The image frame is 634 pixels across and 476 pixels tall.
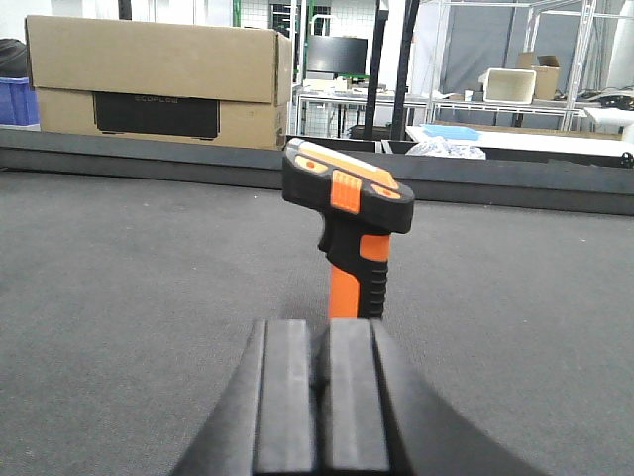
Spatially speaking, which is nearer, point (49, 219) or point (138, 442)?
point (138, 442)

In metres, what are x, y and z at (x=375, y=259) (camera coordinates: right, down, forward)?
(0.042, 0.025, 0.344)

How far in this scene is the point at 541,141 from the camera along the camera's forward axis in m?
2.223

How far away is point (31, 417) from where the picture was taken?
32.7 centimetres

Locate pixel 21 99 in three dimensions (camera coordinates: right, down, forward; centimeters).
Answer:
(-94.6, -39.9, 157.9)

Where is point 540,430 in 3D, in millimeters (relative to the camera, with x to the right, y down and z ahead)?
(158, 146, 348)

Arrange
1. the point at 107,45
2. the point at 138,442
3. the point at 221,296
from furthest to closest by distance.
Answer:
the point at 107,45
the point at 221,296
the point at 138,442

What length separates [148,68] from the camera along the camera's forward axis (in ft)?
3.016

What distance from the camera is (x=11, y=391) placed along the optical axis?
351mm

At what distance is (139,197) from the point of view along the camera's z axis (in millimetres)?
831

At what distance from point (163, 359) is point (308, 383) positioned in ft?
1.116

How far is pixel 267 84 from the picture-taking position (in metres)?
0.924

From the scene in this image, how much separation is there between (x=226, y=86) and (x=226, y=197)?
0.728ft

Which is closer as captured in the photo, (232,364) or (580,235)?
(232,364)

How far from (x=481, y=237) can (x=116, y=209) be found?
0.565 m

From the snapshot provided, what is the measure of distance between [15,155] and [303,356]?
1053mm

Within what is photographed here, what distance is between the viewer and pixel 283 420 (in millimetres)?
83

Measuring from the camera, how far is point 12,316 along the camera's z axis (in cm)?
44.7

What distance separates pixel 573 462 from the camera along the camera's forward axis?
32.0 cm

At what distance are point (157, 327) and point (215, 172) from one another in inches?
21.22

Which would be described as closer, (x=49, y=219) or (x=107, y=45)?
(x=49, y=219)

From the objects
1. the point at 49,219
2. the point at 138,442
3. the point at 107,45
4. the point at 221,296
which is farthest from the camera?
the point at 107,45

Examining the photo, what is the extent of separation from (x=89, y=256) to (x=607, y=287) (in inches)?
24.46
